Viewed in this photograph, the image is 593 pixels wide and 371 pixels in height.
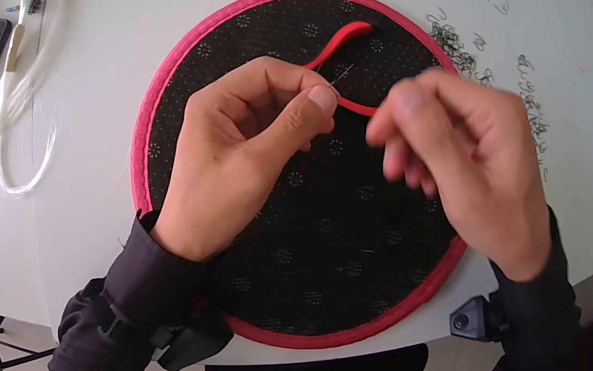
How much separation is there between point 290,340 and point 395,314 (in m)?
0.089

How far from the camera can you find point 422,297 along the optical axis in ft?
0.849

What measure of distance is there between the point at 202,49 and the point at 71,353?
270 millimetres

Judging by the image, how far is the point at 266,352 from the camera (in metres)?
0.263

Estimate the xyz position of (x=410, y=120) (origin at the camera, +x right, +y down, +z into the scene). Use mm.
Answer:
(53, -28, 144)

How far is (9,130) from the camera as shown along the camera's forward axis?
0.248 m

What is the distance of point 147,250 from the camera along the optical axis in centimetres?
17.2

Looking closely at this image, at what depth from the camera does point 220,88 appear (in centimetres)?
17.1

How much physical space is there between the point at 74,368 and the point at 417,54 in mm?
380

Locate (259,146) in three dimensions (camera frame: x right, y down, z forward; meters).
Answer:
(-0.018, -0.019, 0.162)

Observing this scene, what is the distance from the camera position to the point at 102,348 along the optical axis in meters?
0.188

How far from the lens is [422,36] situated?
0.260m

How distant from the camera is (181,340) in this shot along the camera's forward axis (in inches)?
8.04

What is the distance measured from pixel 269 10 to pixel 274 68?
0.110 metres

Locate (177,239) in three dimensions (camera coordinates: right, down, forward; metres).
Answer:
(-0.063, 0.030, 0.169)

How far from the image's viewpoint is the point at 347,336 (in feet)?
0.839

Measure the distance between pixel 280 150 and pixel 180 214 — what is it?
2.43 inches

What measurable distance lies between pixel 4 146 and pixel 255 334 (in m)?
0.319
